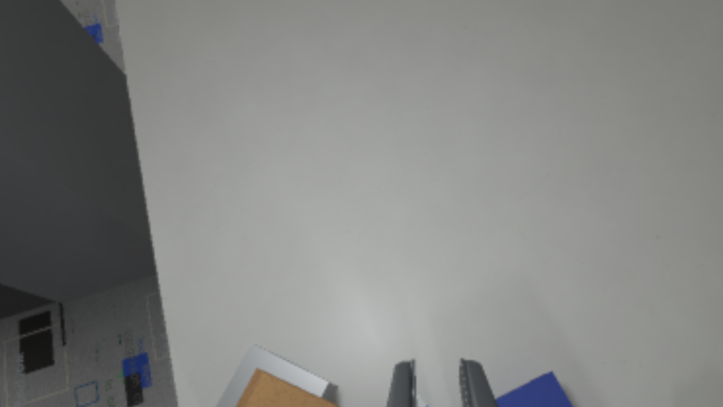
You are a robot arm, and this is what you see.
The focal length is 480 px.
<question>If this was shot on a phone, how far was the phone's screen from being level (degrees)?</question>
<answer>26</answer>
